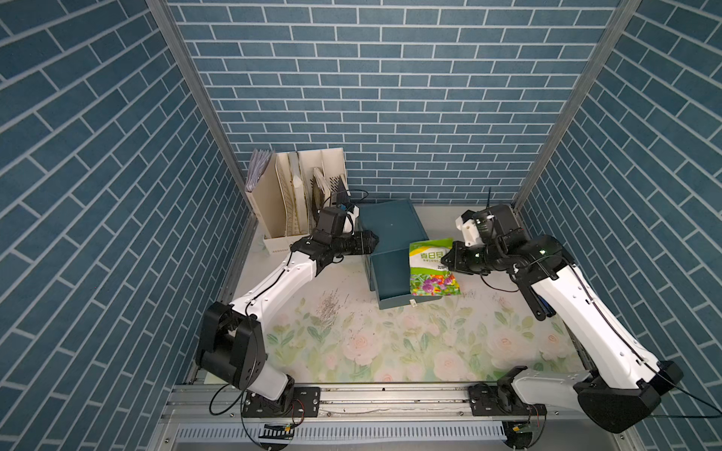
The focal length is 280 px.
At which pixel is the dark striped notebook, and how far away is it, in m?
(336, 183), 1.175 m
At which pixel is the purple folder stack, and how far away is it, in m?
(259, 161), 0.951 m
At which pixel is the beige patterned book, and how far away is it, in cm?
(321, 189), 98.6 cm
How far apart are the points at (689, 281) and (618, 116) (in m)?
0.451
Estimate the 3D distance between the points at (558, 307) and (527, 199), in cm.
89.1
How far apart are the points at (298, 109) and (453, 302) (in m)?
0.843
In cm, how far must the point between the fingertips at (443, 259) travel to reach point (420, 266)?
6.2
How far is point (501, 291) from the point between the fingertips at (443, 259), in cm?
17.4
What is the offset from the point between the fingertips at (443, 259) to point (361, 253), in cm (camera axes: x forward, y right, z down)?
3.3, -21.3, -1.3
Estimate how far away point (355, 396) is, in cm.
78.0
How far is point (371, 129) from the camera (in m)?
1.002
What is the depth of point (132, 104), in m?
0.645
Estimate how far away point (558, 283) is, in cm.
43.5
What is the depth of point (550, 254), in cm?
45.6
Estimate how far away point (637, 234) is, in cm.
70.6
